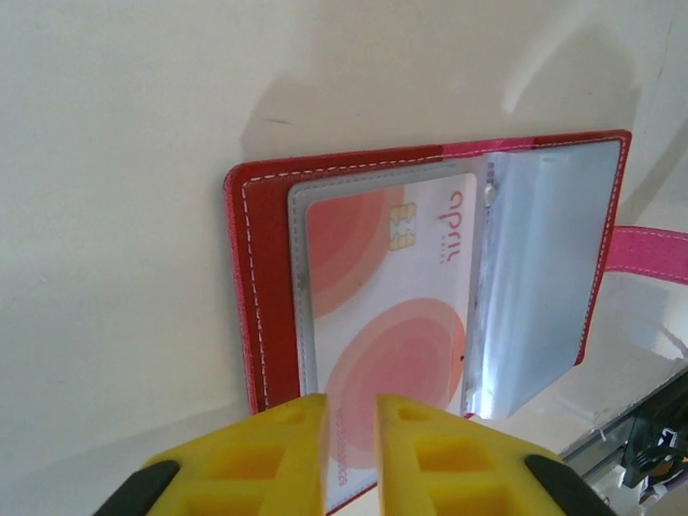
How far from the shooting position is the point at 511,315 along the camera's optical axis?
0.142m

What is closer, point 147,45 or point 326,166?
point 147,45

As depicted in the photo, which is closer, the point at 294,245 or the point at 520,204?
the point at 294,245

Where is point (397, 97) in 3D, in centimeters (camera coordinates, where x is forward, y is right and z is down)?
(10.3, 1.3, -3.9)

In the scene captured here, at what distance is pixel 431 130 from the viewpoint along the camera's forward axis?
0.112m

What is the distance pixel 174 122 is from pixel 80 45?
18 millimetres

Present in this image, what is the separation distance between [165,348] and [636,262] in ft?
0.638

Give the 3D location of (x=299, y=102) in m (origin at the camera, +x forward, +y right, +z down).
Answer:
(0.089, -0.010, -0.033)

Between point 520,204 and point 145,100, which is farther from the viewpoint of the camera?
point 520,204

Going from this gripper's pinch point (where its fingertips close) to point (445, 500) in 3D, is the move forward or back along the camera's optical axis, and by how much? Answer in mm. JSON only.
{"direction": "back", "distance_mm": 36}

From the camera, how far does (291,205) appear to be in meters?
0.087

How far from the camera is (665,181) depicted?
0.205 meters

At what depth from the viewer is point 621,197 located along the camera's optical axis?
0.605ft

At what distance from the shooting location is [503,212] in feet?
0.422

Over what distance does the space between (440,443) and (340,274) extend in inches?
1.67

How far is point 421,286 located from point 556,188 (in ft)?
0.188

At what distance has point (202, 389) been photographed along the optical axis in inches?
3.77

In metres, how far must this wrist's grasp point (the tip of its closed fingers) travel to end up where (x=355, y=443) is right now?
0.032

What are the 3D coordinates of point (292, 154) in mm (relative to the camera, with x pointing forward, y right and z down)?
(92, -11, -22)

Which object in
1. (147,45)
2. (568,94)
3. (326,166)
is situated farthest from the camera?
(568,94)

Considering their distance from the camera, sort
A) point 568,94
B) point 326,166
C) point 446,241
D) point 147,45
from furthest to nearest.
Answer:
point 568,94
point 446,241
point 326,166
point 147,45

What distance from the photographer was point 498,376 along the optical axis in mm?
150

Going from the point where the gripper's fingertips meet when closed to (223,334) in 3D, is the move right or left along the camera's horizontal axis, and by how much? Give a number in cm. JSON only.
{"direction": "left", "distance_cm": 2.9}

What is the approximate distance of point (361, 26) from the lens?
92mm

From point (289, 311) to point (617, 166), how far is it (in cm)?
13.6

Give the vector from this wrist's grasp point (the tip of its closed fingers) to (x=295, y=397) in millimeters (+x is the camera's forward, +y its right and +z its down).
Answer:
(9, -14, -1)
